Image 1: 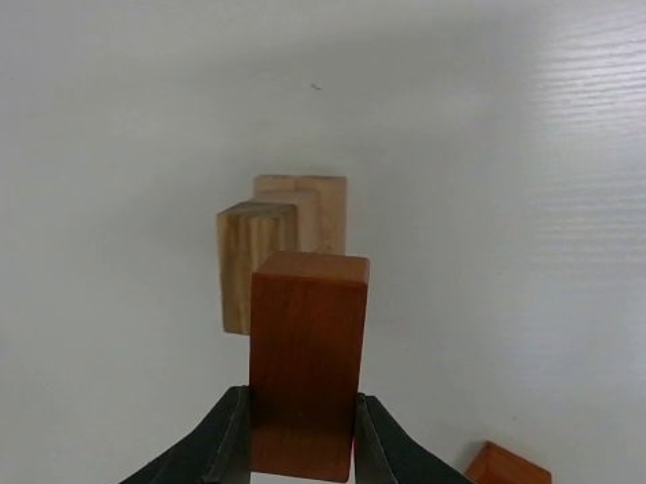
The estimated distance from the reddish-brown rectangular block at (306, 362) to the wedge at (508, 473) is 0.217 m.
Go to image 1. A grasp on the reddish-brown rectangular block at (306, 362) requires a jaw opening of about 0.029 m.
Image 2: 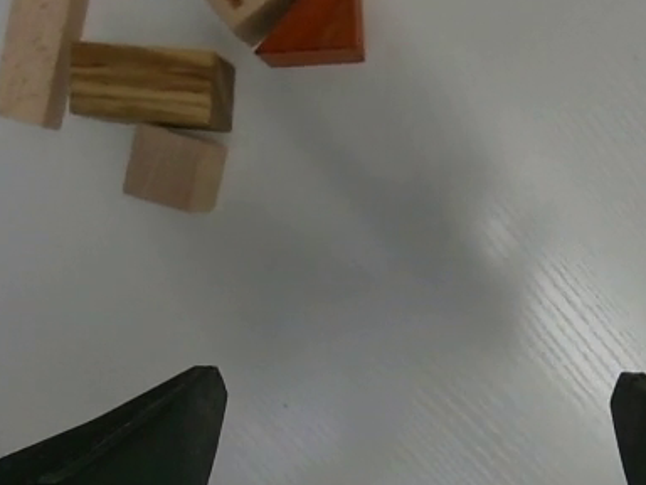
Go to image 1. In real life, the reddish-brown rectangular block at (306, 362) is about 0.063 m long.
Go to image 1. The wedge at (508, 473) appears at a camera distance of 0.305 m.
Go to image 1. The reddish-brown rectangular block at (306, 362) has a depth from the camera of 0.137 m.
